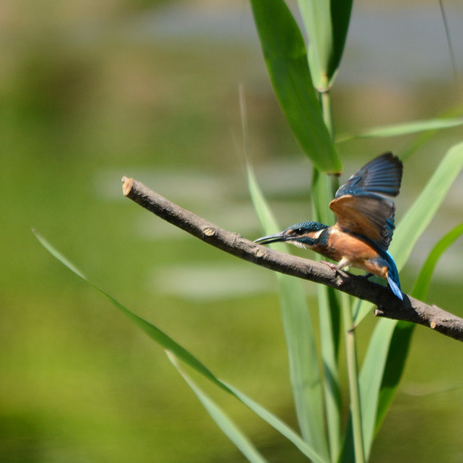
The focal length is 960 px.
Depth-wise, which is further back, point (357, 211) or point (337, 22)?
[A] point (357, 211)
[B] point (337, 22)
B

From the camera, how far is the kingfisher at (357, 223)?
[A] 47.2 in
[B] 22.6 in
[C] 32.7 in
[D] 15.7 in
C

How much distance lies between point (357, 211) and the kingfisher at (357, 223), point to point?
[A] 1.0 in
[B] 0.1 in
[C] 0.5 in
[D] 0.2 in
A

